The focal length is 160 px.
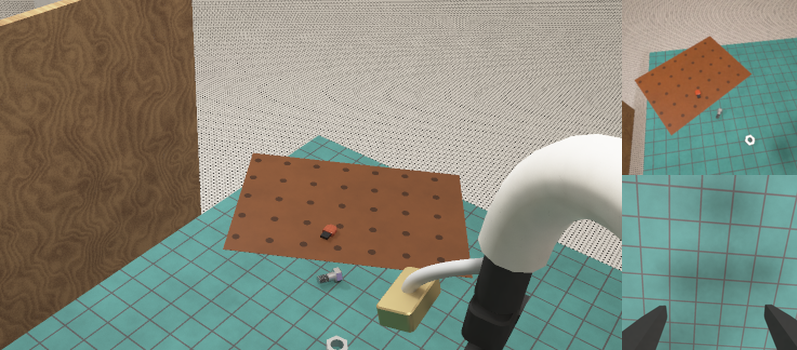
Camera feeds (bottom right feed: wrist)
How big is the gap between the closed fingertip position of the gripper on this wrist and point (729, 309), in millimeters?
112

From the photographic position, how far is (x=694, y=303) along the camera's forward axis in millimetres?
227

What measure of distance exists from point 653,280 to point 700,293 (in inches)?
2.64

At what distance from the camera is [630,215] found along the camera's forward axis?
7.63 inches

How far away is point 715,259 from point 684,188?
0.093 m

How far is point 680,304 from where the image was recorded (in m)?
0.228

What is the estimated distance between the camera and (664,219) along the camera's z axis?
7.64 inches

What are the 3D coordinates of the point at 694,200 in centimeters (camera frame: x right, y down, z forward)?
(-1.8, -7.4, 18.7)

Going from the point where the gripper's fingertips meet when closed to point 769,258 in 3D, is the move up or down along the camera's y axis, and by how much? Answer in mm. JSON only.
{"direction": "up", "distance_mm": 43}

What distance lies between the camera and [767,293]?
21.9 centimetres

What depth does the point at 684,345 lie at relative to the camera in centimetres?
24.9

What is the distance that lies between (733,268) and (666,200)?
119 mm

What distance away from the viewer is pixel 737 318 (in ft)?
0.762

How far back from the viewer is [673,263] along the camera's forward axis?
0.690 feet

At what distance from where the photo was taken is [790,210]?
18.7cm

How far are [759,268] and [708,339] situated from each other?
13.7 cm

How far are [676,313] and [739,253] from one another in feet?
0.415

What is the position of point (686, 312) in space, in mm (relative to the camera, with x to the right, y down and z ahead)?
(-34, 74, 232)

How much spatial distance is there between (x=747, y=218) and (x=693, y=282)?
11.0 cm

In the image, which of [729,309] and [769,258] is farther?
[729,309]

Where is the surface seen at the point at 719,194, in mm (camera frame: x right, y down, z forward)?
(11, -80, 184)
